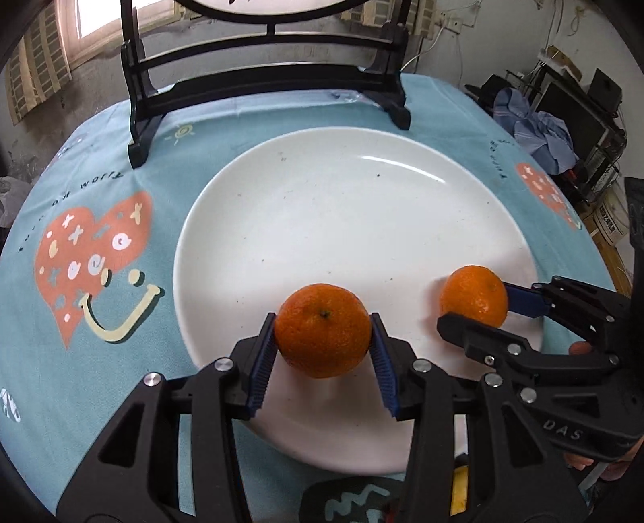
How far is pixel [361, 456] from me, looking through this camera, in cm? Just the number.
=> 8.2
How far is pixel [405, 430] from me, looking through this camera, in cm? Just the number.
=> 10.1
How far is pixel [454, 203] from me, looking through this camera, in cm? Just the number.
=> 20.5
